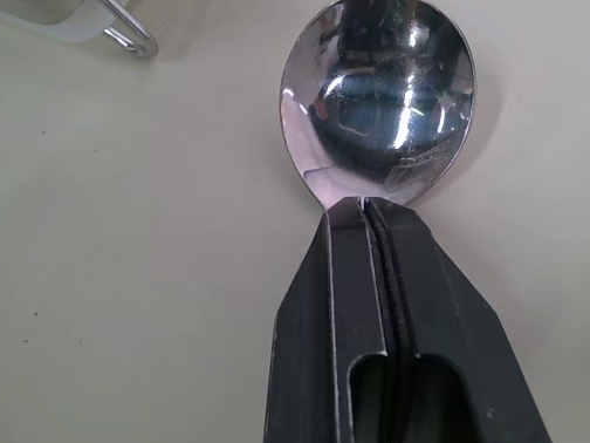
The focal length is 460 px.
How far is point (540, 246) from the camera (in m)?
0.10
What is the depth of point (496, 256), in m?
0.10
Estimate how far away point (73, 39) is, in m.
0.12
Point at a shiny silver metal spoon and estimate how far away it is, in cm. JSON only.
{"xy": [378, 87], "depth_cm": 10.5}
